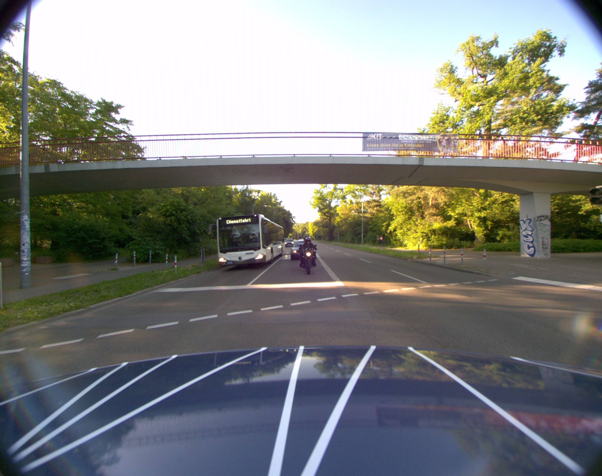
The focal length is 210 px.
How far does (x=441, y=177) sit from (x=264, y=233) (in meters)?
10.4

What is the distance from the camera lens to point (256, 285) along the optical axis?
785 cm

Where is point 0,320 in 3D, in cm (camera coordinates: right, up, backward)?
(-661, -175, -464)

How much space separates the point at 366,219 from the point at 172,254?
39.9 m

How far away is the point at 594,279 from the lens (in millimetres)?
7780

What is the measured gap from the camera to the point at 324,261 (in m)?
14.3

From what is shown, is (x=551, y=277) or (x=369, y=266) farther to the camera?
(x=369, y=266)

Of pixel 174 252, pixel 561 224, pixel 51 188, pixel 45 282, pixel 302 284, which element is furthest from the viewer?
pixel 561 224

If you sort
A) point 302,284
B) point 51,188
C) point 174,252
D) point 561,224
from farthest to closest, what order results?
point 561,224 > point 174,252 > point 51,188 > point 302,284

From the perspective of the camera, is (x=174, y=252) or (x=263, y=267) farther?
(x=174, y=252)

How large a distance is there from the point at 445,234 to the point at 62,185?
31.4 metres

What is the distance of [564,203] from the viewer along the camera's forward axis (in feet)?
61.1

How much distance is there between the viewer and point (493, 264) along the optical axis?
11462 millimetres

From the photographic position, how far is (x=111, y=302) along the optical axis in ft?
20.1

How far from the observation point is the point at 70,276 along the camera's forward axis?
33.9ft

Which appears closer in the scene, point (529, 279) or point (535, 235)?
point (529, 279)

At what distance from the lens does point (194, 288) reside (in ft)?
26.3

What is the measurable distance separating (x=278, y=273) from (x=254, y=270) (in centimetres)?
204

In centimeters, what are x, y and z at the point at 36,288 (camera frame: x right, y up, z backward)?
(-1001, -179, -796)

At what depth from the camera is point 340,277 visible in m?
8.78

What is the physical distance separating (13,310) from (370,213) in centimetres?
4216

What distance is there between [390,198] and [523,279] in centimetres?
2469

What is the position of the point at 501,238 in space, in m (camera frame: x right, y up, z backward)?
(19.93, 0.19, -21.13)
